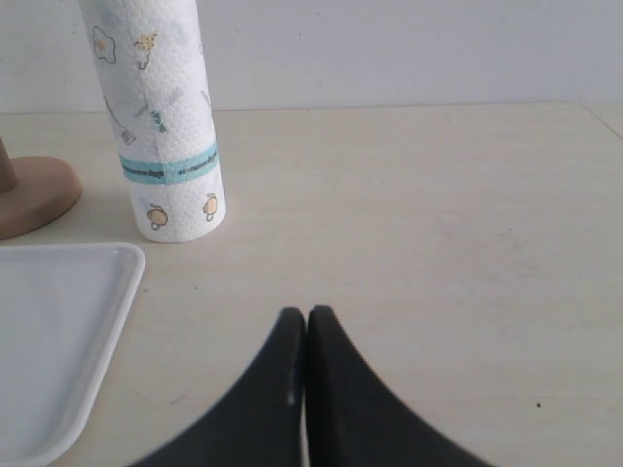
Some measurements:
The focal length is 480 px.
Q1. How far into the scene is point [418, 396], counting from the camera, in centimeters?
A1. Point [418, 396] sits about 30.0 cm away.

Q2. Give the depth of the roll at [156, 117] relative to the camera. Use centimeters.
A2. It's 36.2 cm away.

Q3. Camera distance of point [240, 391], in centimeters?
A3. It's roughly 7.9 cm from the lens.

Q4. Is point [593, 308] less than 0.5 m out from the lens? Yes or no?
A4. Yes

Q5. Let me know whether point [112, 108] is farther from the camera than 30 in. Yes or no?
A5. No

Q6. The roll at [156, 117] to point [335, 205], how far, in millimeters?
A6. The distance is about 189 mm.

